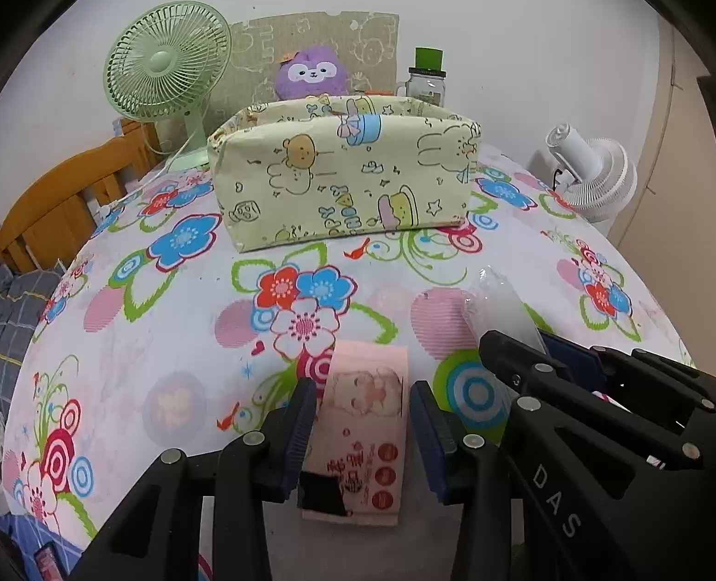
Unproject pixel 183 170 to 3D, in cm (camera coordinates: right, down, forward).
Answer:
(-30.7, -21.9, 40.1)

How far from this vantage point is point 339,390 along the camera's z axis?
0.127 metres

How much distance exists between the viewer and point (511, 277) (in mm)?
198

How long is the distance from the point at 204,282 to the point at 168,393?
93 millimetres

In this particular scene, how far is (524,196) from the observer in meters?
0.309

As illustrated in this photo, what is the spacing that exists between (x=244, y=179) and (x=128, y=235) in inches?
8.89

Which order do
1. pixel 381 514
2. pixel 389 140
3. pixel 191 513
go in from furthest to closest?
1. pixel 389 140
2. pixel 381 514
3. pixel 191 513

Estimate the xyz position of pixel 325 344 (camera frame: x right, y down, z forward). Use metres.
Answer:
(-0.018, 0.030, 0.157)

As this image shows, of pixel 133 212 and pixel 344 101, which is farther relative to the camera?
pixel 133 212

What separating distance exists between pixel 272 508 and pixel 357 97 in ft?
1.183

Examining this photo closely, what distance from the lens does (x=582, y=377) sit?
0.090 m

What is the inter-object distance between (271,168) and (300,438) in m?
0.159

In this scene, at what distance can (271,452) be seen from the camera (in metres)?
0.068

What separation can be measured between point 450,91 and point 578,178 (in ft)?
1.327

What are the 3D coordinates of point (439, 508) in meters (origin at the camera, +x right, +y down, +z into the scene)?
(0.037, 0.096, 0.095)

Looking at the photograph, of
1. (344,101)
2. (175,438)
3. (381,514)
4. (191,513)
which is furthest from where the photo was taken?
(344,101)

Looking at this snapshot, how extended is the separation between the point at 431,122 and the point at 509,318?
0.451 feet

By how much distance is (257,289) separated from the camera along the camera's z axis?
0.189 meters

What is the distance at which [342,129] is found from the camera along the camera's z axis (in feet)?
0.517

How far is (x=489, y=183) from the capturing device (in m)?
0.327

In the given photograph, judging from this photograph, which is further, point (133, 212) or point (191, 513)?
point (133, 212)

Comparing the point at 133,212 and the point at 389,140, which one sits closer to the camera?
the point at 389,140

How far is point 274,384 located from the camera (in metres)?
0.140
